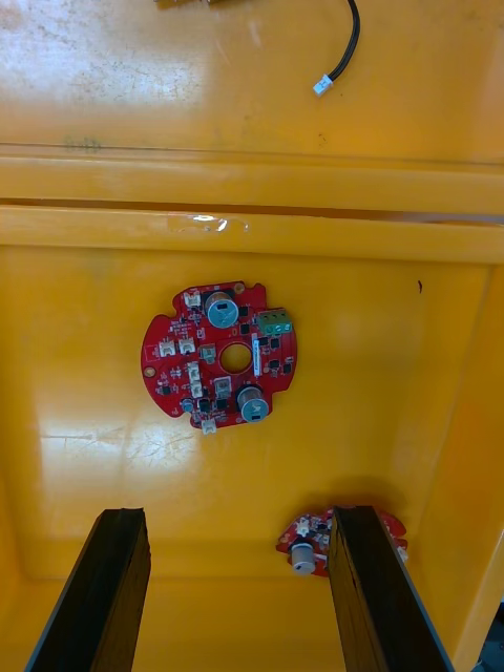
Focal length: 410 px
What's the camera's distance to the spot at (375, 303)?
approximately 0.242 m
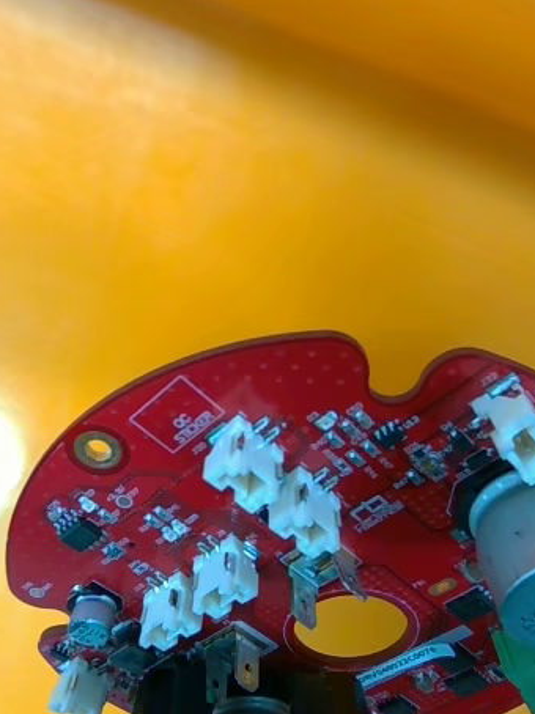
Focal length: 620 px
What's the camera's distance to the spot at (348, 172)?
approximately 0.119 m
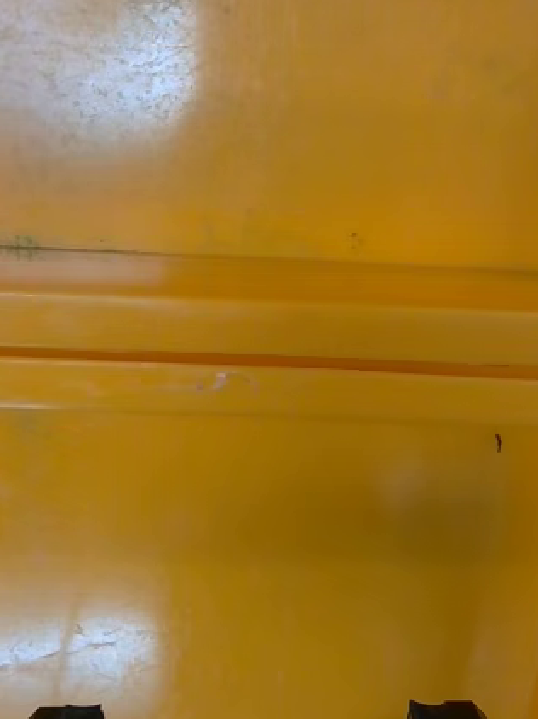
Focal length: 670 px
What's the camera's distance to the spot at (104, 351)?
approximately 0.179 m
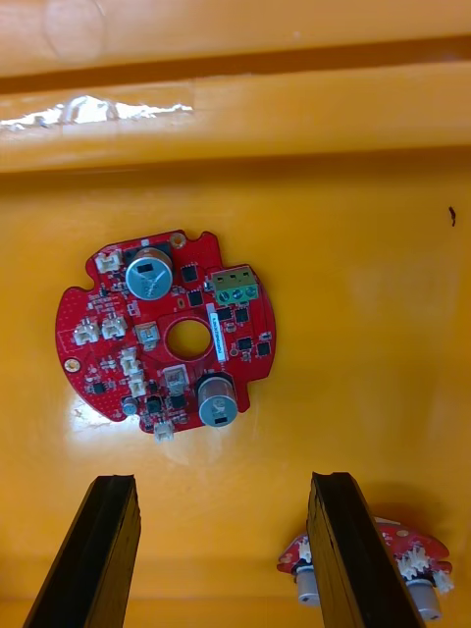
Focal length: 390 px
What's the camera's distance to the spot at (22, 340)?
approximately 0.175 m
